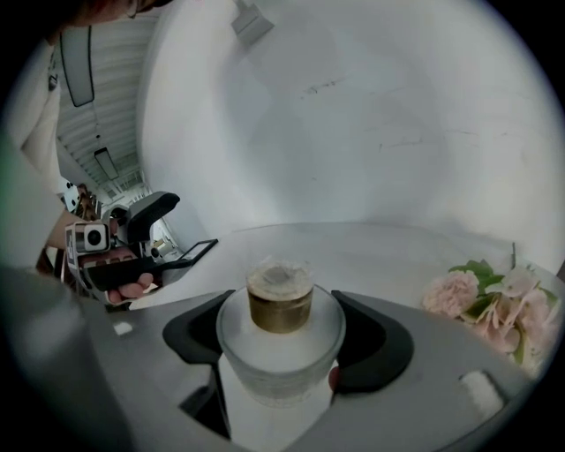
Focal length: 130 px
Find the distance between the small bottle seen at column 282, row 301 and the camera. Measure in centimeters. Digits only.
7.2
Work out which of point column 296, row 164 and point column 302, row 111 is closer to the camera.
point column 302, row 111
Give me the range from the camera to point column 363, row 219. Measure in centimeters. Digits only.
28.2
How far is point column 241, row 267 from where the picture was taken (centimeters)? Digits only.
31.0
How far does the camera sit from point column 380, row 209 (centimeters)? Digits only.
24.8
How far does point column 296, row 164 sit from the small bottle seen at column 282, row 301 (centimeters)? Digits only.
31.0
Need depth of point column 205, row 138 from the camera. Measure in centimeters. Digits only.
44.3
